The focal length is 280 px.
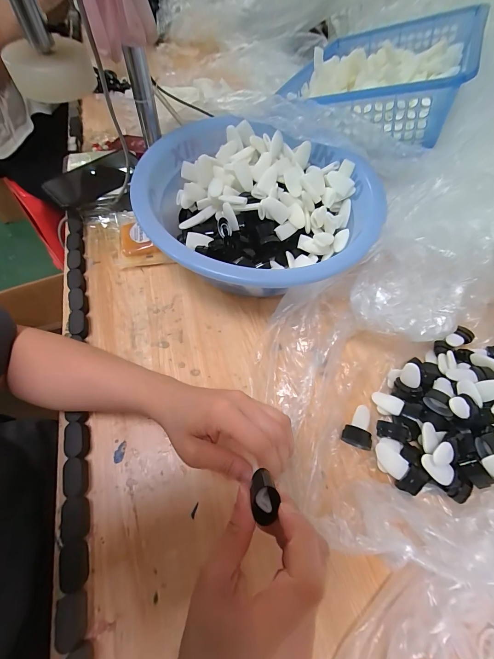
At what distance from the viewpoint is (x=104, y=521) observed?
0.940ft

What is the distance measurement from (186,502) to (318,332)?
254mm

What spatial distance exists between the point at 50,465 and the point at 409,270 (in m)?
0.550

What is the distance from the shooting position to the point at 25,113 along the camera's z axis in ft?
2.021

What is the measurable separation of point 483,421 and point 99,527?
42.6 centimetres

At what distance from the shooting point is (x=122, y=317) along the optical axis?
40.4 centimetres

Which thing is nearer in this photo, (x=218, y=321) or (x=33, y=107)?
(x=218, y=321)

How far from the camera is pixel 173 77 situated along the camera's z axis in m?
0.763

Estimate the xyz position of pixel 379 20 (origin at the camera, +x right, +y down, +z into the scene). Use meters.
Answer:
(0.318, -0.744, 0.676)

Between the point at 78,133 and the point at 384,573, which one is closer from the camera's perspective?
the point at 384,573

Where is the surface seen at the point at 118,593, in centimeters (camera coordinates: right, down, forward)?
(-12.0, 24.6, 26.1)

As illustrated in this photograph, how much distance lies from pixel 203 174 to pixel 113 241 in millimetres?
190

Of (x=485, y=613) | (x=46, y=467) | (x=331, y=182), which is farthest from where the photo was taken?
(x=331, y=182)

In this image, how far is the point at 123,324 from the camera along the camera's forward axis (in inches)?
15.71

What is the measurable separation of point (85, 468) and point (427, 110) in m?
0.645

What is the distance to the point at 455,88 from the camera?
1.238 feet

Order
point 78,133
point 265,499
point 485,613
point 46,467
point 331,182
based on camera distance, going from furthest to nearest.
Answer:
point 78,133 > point 331,182 > point 46,467 > point 485,613 > point 265,499

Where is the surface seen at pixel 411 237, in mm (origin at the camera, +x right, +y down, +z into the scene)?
(218, -122, 373)

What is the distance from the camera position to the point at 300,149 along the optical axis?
466 millimetres

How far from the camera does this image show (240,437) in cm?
20.7

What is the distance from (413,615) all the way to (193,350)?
0.339 m

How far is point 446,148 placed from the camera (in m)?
0.424

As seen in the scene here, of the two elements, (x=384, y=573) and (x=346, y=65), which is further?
(x=346, y=65)
